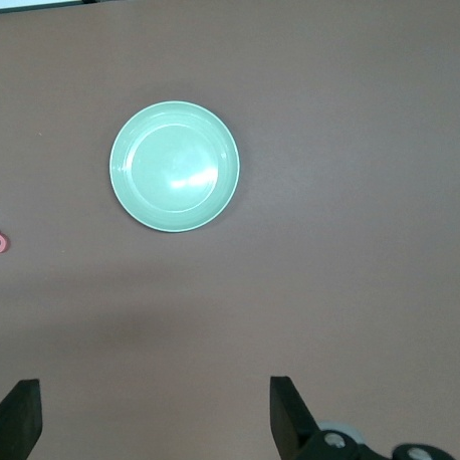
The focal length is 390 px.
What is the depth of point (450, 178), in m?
0.604
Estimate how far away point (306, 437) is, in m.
0.111
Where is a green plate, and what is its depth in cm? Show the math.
Position in the image: (175, 156)
Endpoints: (174, 101), (174, 231)
Apparent span = 231 − 101 = 130 px
Physical span ≈ 19.8 cm
Depth = focal length × physical span / apparent span = 390 × 19.8 / 130 = 59.4 cm
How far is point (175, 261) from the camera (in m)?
0.626
